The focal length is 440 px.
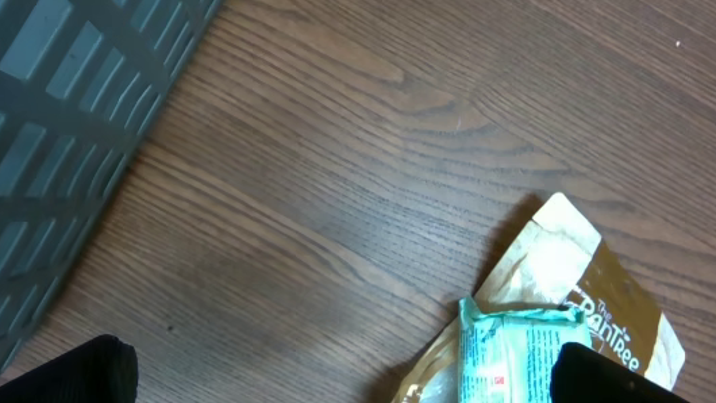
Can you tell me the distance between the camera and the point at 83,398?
7.8cm

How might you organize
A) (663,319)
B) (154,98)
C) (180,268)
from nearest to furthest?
1. (154,98)
2. (180,268)
3. (663,319)

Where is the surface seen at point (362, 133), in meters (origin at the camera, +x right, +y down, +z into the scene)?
(0.003, -0.045, 0.291)

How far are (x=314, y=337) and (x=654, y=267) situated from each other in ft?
0.795

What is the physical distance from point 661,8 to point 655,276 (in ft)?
0.628

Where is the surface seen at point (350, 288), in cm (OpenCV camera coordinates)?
(-0.5, 5.7, 28.6)

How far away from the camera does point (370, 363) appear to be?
0.938 feet

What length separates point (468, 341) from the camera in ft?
0.860

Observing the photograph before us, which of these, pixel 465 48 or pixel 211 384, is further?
pixel 465 48

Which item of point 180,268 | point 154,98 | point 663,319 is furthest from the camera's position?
point 663,319

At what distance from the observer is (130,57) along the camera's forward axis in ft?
0.613

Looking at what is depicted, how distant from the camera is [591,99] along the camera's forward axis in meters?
0.312

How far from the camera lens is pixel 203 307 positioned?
274 millimetres

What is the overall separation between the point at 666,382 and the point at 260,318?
26.8 cm

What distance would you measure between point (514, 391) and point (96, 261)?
26.3cm

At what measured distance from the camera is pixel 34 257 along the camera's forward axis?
199mm

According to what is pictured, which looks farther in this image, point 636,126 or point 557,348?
point 636,126

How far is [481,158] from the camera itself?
30.0 centimetres

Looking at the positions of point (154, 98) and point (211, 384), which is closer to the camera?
point (154, 98)

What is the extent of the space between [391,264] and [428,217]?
0.040 metres

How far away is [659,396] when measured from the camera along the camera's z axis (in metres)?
0.070

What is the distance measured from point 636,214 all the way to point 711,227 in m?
0.058

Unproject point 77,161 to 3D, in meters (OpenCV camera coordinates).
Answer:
(-0.126, -0.018, 0.191)
